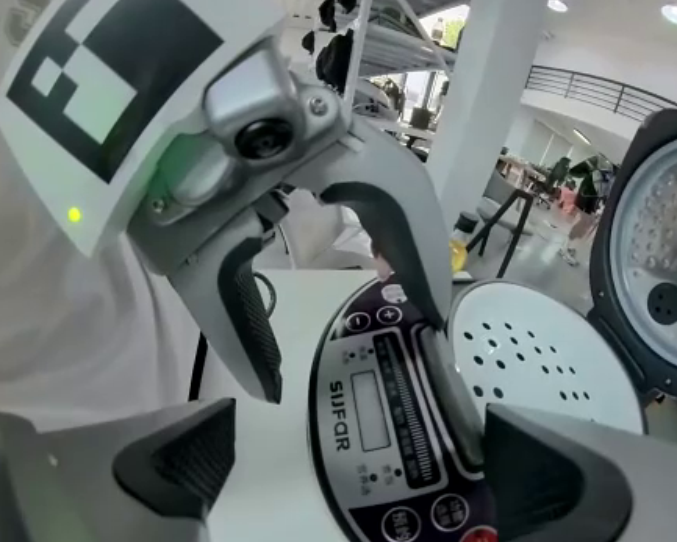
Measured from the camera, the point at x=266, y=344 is 5 inches away.
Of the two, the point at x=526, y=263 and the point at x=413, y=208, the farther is the point at x=526, y=263.
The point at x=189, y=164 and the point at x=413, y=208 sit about 4 inches from each other.
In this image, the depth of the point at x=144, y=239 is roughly 4 inches.
